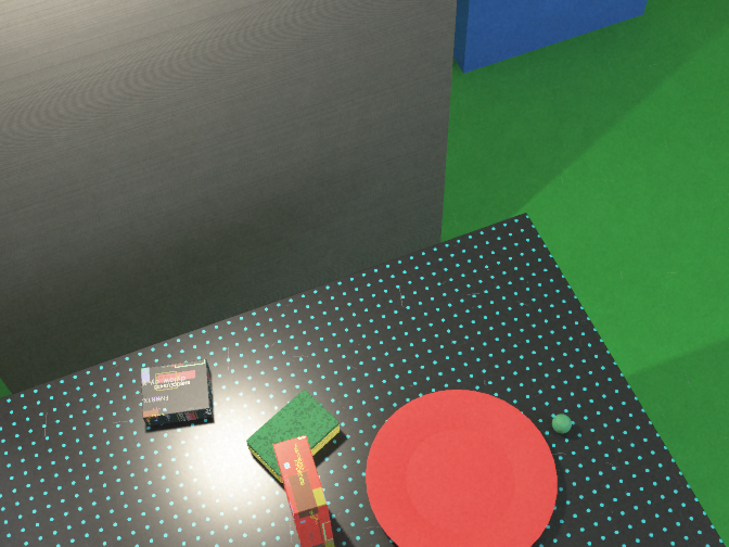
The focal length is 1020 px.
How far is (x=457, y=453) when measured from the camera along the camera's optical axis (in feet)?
4.43

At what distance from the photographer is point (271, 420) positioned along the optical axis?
1.35 meters

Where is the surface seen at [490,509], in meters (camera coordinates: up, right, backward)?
(-0.300, 0.161, -1.309)

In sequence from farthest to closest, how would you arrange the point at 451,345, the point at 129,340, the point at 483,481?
the point at 129,340 > the point at 451,345 > the point at 483,481

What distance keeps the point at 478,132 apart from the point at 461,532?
137.0 cm

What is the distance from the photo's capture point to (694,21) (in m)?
2.65

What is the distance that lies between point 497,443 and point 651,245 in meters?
1.09

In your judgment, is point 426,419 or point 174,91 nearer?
point 426,419

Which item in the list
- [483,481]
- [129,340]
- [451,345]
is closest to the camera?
[483,481]

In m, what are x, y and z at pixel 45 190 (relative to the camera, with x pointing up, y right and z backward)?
(0.126, -0.487, -1.547)

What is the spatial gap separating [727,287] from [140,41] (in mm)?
1426

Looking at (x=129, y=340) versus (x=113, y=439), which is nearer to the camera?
(x=113, y=439)

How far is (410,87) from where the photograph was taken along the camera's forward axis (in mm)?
1685

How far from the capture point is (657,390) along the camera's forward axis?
6.939 ft

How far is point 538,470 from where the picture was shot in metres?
1.33

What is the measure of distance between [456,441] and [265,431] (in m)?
0.25

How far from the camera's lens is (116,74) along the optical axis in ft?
4.64

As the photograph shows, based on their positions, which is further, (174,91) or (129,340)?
(129,340)

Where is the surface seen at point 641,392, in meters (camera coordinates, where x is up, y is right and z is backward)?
(-0.243, 0.567, -2.113)

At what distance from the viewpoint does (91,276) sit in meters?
1.76

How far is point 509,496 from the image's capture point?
131.8cm

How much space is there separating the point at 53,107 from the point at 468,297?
644 millimetres

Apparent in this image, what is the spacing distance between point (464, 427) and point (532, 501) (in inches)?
5.19
